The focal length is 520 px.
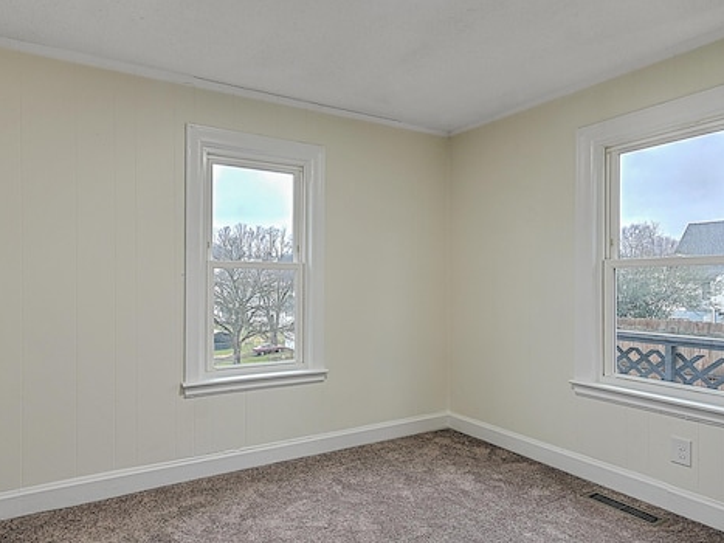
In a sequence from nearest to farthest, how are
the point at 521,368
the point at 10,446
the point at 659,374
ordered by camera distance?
1. the point at 10,446
2. the point at 659,374
3. the point at 521,368

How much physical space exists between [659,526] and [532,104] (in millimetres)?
2632

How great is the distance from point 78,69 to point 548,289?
317cm

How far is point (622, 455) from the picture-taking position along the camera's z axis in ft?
10.2

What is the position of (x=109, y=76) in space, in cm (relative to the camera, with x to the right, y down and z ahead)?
(-143, -109, 283)

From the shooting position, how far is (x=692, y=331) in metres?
2.93

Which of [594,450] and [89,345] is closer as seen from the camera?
[89,345]

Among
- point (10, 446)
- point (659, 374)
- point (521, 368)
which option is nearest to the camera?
point (10, 446)

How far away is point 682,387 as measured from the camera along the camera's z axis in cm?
294

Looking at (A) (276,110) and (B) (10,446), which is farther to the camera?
(A) (276,110)

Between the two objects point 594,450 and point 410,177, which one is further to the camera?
point 410,177

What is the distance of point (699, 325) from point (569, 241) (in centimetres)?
87

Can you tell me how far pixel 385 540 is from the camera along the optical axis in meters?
2.43

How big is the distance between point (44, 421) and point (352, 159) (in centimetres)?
260

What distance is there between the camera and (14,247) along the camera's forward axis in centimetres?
253

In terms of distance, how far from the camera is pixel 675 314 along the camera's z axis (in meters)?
3.01

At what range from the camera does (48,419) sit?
2.60m

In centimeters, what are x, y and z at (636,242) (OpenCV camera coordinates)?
(160, -16, 320)

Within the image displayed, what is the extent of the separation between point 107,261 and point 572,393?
2.97 metres

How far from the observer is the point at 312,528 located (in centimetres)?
251

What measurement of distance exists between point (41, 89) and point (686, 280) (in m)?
3.61

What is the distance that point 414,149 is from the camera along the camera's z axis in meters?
4.17

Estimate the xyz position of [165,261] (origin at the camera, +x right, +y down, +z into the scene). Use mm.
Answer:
(-1182, -59, 2998)
